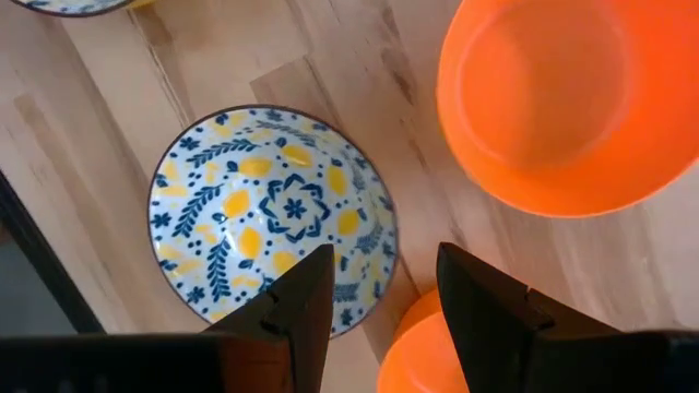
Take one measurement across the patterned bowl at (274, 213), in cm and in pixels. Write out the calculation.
True size ≈ 11.9 cm
Edge pixels: (147, 204), (397, 231)
Apparent size = √((397 - 147)² + (231 - 204)²) = 251 px
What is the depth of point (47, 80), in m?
0.217
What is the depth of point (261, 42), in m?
0.199
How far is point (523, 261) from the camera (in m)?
0.215
